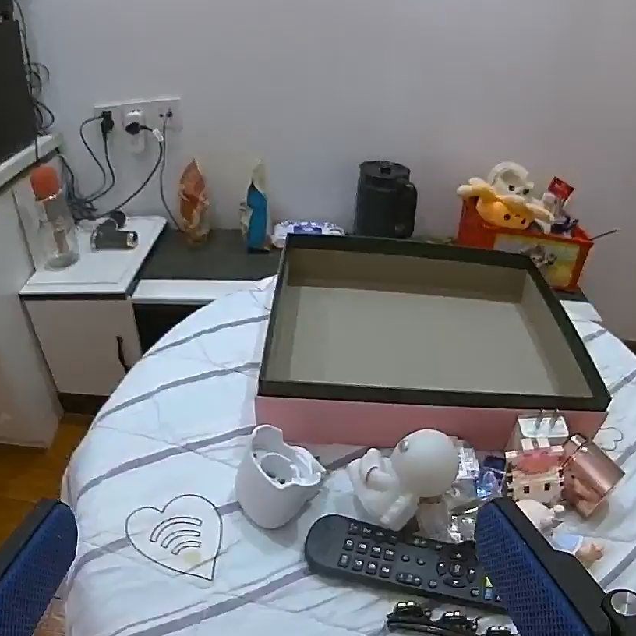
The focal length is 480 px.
Query: For the black hair clip, the stationary target, which direction must the copper jar be moved horizontally in the image?
Result: left
Query: the spot where the white figurine located at x=412, y=475 is: what camera-relative move (left/right, up/down, forward/back) gets the white cup located at x=276, y=486 there? Measure in cm. Count right and down and forward as positive.
Result: 8.3, -0.7, -0.5
Query: Compared to the white cup, is the black remote more to the left or to the right in this photo?
Result: right
Query: Is the white cup narrow enough to be grasped by fingers that can open only to 2.5 cm?
Result: No
Query: Hey, in this wrist-cam shot, is the white cup down or up from the black hair clip?
Result: up
